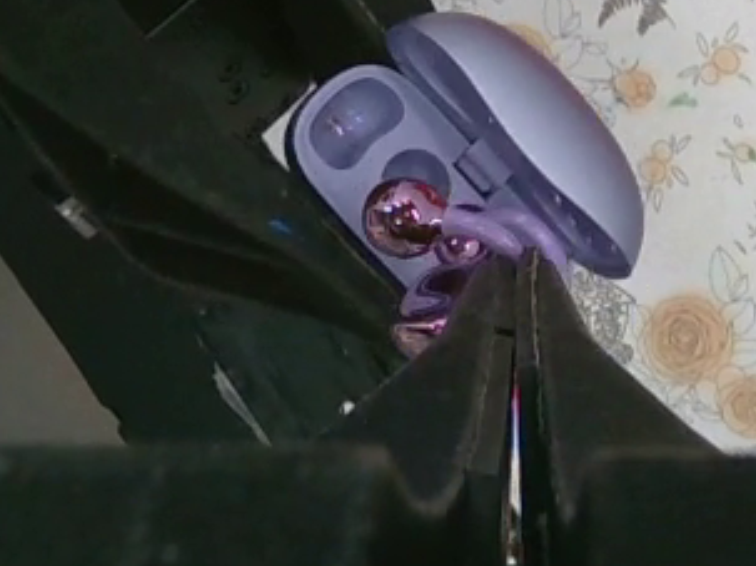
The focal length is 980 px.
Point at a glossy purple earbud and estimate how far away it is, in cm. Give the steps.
Pixel: (407, 208)
Edge pixels: (405, 180), (405, 258)
Size in the image = 258 - 180 = 78 px
True size ≈ 1.4 cm
Depth = focal length × true size / size in the image = 980 × 1.4 / 78 = 17.6 cm
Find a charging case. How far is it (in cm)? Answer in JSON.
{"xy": [472, 118], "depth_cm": 17.7}
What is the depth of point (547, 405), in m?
0.089
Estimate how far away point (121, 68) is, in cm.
15.8
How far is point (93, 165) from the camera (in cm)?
17.9
